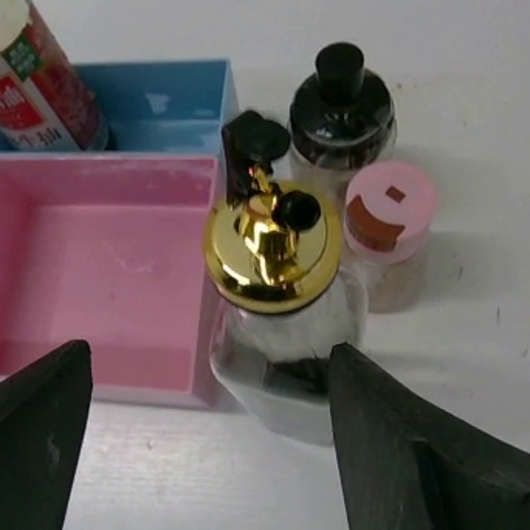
> How far is it from the fingertips to the black-capped jar at pixel [343, 113]?
Approx. 21.9 cm
> Quick one: fingertip distance to the pink-lidded jar at pixel [391, 199]?
Approx. 19.8 cm
